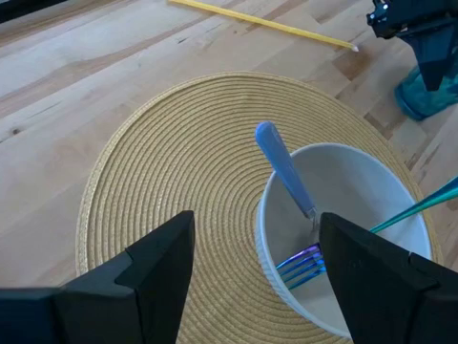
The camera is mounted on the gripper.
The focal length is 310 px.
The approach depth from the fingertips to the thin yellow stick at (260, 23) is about 41.1 cm.
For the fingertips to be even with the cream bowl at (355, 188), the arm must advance 20.4 cm.
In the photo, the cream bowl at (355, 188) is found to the right of the gripper.
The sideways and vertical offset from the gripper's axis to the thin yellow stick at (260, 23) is 2.7 cm right and 11.1 cm up.
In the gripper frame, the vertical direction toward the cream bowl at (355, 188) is down.
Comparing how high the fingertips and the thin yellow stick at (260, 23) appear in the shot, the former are lower.
